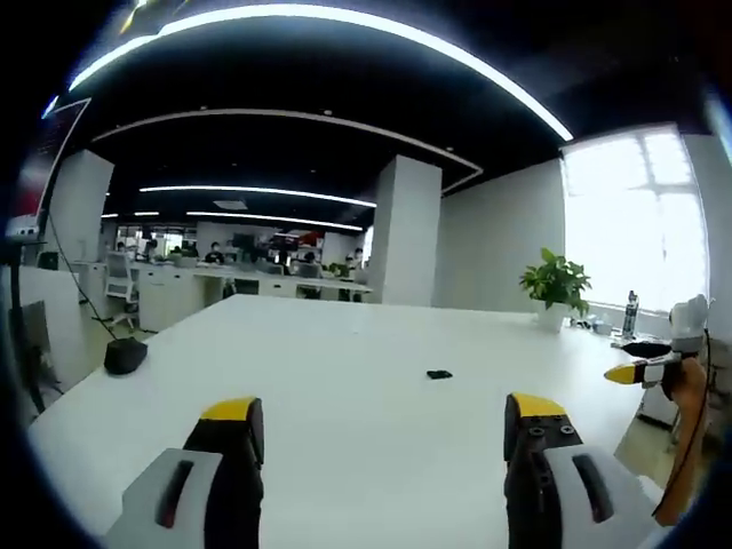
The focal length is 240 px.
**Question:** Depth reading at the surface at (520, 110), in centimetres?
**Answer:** 160 centimeters

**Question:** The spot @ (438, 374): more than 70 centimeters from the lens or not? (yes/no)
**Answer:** No

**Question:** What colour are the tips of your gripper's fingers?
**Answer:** Yellow and black

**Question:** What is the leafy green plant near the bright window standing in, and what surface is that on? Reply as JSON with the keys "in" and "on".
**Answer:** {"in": "white pot", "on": "white table"}

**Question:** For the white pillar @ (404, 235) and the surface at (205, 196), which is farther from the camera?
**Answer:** The surface at (205, 196)

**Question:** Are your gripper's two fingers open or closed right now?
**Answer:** The two fingers are open, with a wide gap between them.

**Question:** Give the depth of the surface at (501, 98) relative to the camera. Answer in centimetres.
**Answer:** 155 centimeters

